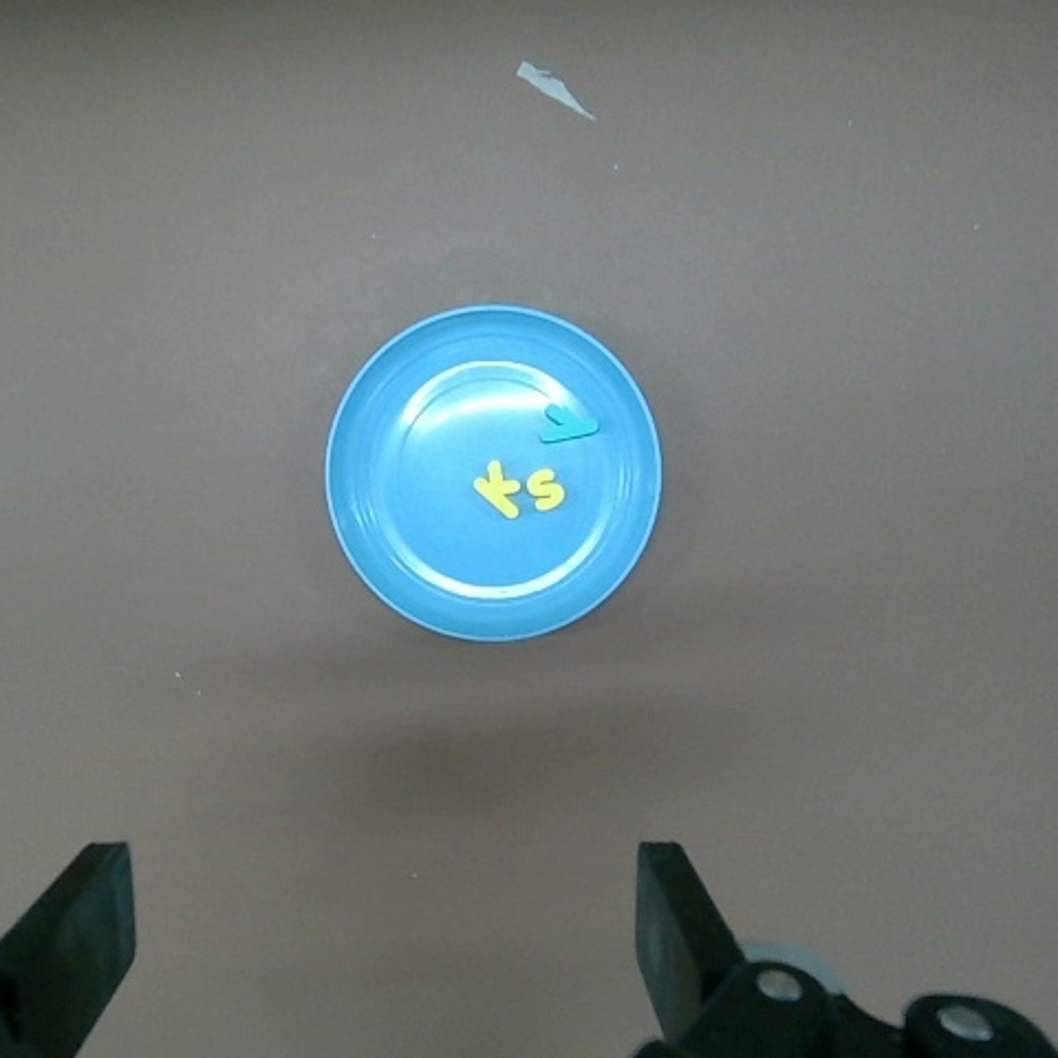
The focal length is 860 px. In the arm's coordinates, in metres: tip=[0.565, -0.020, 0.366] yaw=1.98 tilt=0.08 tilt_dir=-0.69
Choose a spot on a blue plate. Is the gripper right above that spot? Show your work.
Blue plate: pixel (494, 472)
Going straight down, the gripper lands at: (468, 565)
Offset right in the image ≈ 0.017 m
Offset up in the image ≈ 0.056 m
Image right, in the arm's axes = (cos(yaw), sin(yaw)) = (cos(1.98), sin(1.98)) = (-0.398, 0.917)
Image up, in the arm's axes = (-sin(yaw), cos(yaw)) = (-0.917, -0.398)
Move = offset right × image right + offset up × image up = 0.017 × (-0.398, 0.917) + 0.056 × (-0.917, -0.398) = (-0.058, -0.007) m
Target = tip + move = (0.565, -0.020) + (-0.058, -0.007) = (0.507, -0.027) m
Distance to move = √((-0.058)² + (-0.007)²) = 0.058 m
Lined up (within 0.02 m)? 0.058 ≥ 0.02, so no
